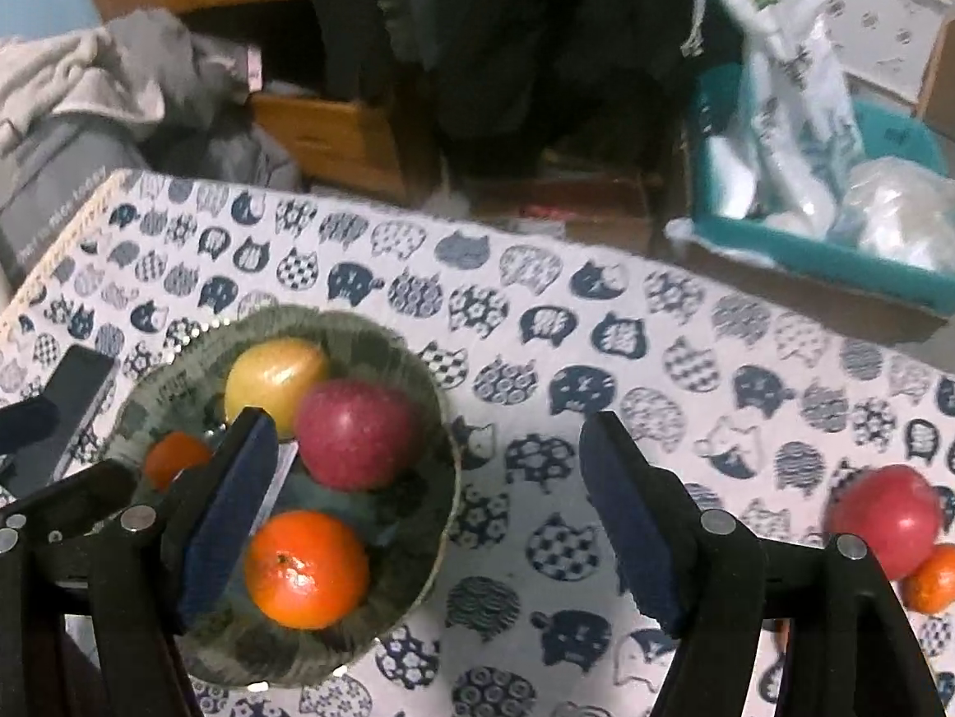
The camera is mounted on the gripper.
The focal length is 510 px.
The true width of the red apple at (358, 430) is 69 mm.
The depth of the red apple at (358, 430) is 251 mm.
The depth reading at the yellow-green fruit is 288 mm.
